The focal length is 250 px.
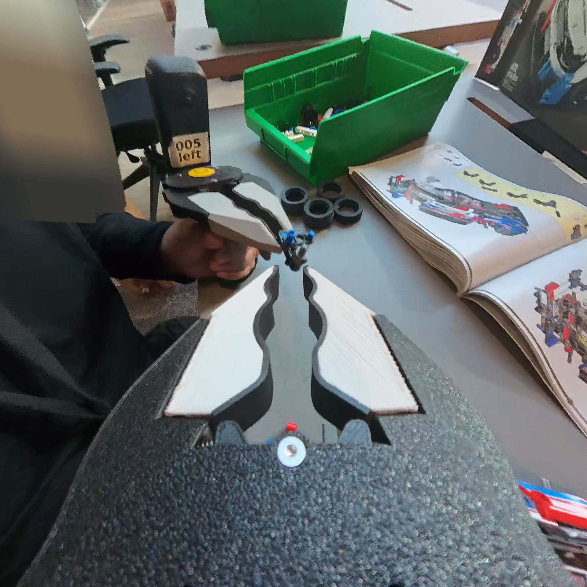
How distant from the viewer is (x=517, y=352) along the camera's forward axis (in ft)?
0.824

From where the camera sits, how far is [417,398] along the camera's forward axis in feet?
0.219

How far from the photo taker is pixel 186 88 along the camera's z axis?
19.7 centimetres

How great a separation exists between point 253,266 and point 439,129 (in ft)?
1.512

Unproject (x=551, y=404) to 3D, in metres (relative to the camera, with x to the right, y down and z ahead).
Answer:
(0.236, 0.101, 0.226)

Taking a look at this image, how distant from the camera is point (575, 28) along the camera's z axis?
0.391 m

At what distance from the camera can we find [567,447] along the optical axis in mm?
208

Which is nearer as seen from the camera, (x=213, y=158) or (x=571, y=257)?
(x=571, y=257)

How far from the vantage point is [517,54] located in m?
0.478

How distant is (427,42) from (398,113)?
0.385 meters

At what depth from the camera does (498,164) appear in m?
0.405

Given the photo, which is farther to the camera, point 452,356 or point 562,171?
point 562,171

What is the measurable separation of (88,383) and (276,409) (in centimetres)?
16.3

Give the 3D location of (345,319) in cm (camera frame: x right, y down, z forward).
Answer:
(2.0, 1.0, 9.5)

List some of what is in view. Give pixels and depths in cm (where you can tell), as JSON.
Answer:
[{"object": "open instruction book", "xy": [460, 222], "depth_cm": 30.3}, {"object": "grey worktop", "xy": [397, 286], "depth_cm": 29.9}, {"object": "green parts bin", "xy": [349, 105]}]

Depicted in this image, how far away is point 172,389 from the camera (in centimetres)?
6.8

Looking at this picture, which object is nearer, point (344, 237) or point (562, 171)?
point (344, 237)

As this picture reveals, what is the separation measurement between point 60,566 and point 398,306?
29.4 centimetres
